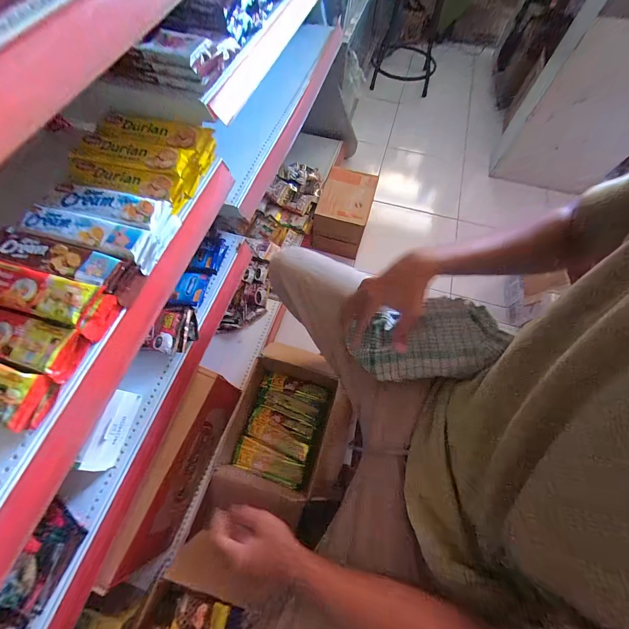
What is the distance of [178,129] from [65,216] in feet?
0.71

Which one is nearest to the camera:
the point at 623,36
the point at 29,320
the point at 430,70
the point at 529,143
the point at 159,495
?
the point at 29,320

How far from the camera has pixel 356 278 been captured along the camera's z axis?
0.52 metres

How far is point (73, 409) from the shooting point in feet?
1.50

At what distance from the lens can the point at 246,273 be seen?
94.6cm

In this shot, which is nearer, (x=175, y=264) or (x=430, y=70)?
(x=175, y=264)

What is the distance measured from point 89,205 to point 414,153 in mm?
2486

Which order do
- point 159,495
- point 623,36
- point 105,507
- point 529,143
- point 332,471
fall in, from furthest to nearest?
point 529,143, point 623,36, point 332,471, point 159,495, point 105,507

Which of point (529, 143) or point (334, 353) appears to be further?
point (529, 143)

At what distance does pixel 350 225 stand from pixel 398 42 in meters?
1.46

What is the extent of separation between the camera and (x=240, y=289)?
0.92m

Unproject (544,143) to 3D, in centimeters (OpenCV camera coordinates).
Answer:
(91.0, -67.9, 110.4)

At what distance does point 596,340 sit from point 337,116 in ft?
4.55

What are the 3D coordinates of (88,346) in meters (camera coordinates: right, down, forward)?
(-0.281, 0.040, 0.347)

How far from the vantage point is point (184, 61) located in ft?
1.29

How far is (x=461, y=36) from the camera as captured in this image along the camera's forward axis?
163.6 centimetres

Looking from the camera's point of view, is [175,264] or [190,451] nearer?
[175,264]

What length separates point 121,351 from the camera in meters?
0.51

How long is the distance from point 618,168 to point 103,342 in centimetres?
188.0

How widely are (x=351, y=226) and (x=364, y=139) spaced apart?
3.569ft

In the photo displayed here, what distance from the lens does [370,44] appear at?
1.49 meters

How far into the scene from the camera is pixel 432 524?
0.34 meters

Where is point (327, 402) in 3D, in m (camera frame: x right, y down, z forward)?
(0.042, 0.279, 0.881)
